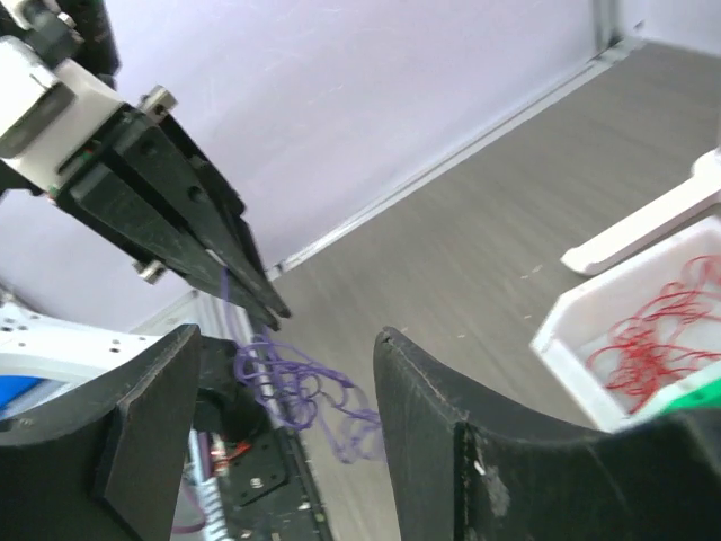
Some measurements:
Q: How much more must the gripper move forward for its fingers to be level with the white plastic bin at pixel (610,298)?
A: About 0.179 m.
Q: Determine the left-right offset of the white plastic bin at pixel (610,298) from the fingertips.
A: Maybe 0.286 m right.
